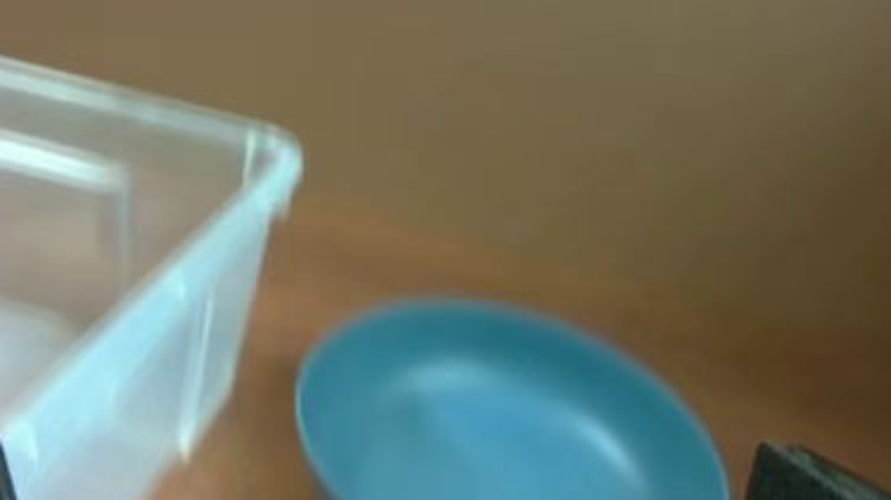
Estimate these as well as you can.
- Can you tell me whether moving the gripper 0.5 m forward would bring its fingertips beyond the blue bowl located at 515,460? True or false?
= True
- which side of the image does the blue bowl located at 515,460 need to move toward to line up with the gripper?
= left
